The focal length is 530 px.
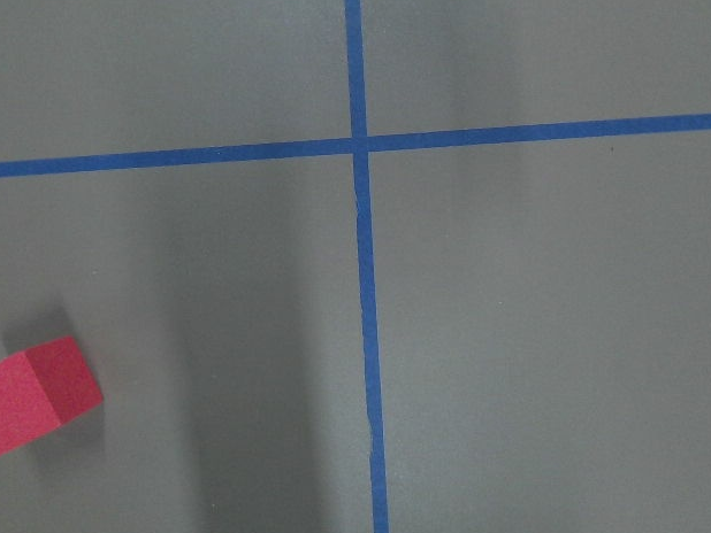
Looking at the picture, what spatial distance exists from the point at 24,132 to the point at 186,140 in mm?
110

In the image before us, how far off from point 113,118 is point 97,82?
26mm

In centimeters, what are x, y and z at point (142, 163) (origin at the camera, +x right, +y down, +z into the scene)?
(-14.1, -6.8, 35.2)

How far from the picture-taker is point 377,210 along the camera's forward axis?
0.347m

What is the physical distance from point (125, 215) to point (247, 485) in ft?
0.659

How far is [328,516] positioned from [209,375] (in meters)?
0.126

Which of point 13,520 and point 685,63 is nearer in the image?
point 685,63

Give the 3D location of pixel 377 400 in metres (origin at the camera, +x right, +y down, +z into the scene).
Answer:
(0.015, 0.090, 0.356)

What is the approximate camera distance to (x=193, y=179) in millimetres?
351

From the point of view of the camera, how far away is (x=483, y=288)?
1.140 ft

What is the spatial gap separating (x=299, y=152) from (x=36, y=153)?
17.7cm

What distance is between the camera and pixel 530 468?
0.354 meters

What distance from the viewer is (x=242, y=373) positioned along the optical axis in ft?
1.176

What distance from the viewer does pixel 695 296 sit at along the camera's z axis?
0.342m

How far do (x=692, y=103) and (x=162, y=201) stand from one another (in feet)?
1.138

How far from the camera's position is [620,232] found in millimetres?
341

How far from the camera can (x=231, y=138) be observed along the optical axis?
348 millimetres

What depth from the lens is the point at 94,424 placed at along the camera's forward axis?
36.6cm

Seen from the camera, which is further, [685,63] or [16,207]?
[16,207]

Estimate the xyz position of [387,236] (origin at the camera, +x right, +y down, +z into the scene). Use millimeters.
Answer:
(21, -20, 348)
